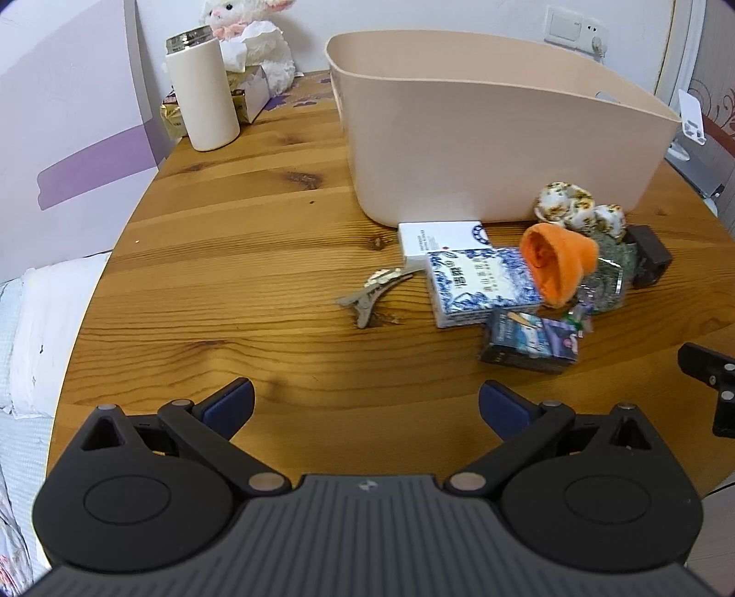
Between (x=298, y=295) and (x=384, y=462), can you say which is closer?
(x=384, y=462)

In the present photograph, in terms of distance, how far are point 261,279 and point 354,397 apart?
10.6 cm

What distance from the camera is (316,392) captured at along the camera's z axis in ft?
0.581

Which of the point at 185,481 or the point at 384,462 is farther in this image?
the point at 384,462

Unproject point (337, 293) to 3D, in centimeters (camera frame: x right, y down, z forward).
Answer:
(-1.9, -0.4, 21.7)

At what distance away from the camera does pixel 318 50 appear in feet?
1.652

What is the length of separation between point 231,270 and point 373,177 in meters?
0.119

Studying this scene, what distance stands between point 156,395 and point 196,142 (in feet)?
1.016

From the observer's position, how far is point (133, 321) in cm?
21.0

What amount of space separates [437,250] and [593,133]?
136mm

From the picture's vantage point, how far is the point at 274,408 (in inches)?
6.78

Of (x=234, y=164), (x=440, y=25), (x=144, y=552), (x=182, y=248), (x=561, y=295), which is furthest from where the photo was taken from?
(x=440, y=25)

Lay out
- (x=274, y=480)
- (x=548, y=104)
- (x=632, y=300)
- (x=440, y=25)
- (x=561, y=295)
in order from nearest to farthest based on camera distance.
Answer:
(x=274, y=480) < (x=548, y=104) < (x=561, y=295) < (x=632, y=300) < (x=440, y=25)

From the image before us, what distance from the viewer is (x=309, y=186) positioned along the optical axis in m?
0.290

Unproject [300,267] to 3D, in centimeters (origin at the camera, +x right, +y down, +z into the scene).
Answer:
(-4.6, -2.3, 23.2)

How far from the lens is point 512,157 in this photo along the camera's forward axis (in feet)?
0.610

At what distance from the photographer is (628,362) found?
174 mm

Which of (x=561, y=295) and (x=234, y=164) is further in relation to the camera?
(x=234, y=164)

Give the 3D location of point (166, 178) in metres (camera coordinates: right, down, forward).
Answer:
(-0.233, -0.140, 0.329)

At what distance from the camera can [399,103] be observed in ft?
0.515

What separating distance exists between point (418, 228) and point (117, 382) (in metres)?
0.231

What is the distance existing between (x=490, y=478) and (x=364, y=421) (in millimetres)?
112

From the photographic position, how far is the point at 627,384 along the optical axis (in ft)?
0.542
